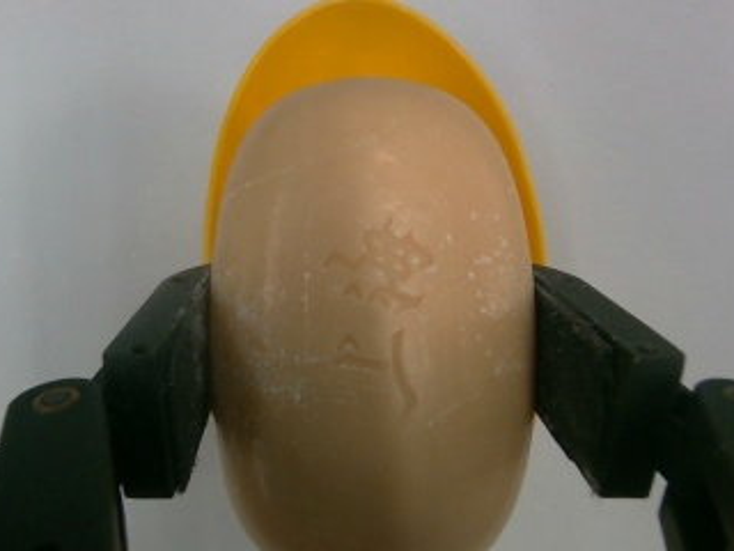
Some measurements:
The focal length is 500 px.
How far from the camera would you say the spot at [111, 106] is?
a: 164 millimeters b: 98 millimeters c: 274 millimeters d: 59 millimeters

a

The spot at [595, 173] vs the spot at [407, 405]: how much deeper into the scene is the first?
a: 204 millimeters b: 108 millimeters

b

Report the depth value at the spot at [602, 228].
a: 79 millimeters b: 174 millimeters c: 383 millimeters

b

Please identify which of the spot at [533, 308] and the spot at [680, 274] is nearest the camera.
a: the spot at [680, 274] b: the spot at [533, 308]

b

